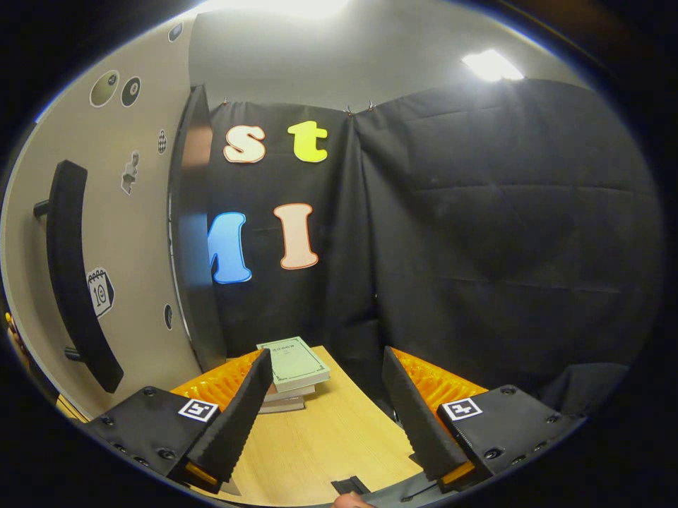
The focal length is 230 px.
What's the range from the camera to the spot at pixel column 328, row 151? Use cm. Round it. 100 centimeters
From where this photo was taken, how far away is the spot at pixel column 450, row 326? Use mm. 724 millimeters
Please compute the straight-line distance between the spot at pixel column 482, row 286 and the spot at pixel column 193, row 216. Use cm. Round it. 88 centimeters
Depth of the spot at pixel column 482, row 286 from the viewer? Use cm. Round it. 65 centimeters
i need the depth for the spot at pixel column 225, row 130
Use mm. 754 millimeters
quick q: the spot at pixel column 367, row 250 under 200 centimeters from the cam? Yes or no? yes
